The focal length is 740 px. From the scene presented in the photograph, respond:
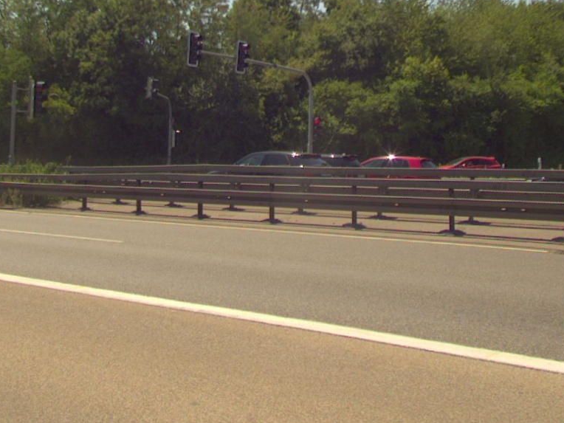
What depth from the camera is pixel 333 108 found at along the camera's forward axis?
55390 mm

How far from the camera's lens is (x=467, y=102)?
2182 inches

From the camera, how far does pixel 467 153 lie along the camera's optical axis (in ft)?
180

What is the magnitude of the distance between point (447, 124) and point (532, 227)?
4225 cm

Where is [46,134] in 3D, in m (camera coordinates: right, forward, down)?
(-18.10, 55.22, -5.66)

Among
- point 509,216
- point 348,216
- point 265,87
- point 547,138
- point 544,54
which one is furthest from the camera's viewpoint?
point 544,54

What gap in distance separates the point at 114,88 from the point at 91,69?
2.23 meters

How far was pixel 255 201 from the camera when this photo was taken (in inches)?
628

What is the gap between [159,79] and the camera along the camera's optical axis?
5528 centimetres

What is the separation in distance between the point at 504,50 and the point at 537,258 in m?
53.0

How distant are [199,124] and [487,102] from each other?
852 inches

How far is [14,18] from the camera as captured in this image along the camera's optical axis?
62669 mm

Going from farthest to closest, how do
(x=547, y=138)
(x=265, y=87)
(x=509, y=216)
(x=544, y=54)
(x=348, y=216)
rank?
(x=544, y=54)
(x=547, y=138)
(x=265, y=87)
(x=348, y=216)
(x=509, y=216)

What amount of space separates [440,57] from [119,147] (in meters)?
27.5

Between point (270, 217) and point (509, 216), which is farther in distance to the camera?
point (270, 217)

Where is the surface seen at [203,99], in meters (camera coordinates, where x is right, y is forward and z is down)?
(-5.75, 52.99, -7.94)

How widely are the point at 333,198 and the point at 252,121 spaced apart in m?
38.8

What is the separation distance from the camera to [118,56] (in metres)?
55.8

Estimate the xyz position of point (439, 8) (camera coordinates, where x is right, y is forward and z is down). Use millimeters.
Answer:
(13201, 61398, -16545)

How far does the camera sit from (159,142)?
5580 cm

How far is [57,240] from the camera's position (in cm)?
1247

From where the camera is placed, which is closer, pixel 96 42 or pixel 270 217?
pixel 270 217

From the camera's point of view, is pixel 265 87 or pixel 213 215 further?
pixel 265 87
